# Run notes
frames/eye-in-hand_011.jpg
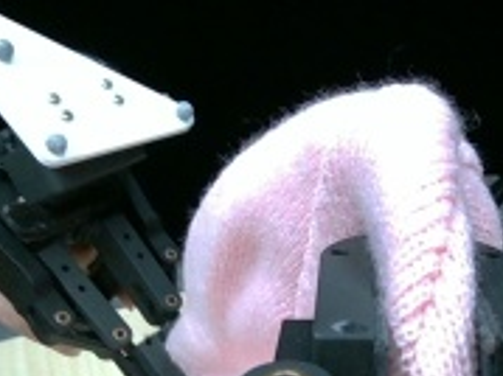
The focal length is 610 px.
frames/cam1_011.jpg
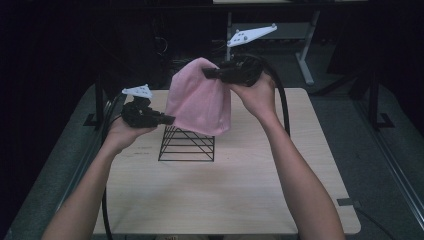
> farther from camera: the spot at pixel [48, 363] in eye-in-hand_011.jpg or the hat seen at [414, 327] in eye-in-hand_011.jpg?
the spot at pixel [48, 363] in eye-in-hand_011.jpg
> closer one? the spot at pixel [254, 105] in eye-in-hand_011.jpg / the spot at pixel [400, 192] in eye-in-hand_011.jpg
the spot at pixel [400, 192] in eye-in-hand_011.jpg
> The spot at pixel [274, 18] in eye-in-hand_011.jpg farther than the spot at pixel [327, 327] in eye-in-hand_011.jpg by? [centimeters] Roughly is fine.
99 centimetres
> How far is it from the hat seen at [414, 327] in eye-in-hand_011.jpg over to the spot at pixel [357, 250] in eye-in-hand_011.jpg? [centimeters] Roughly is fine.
2 centimetres
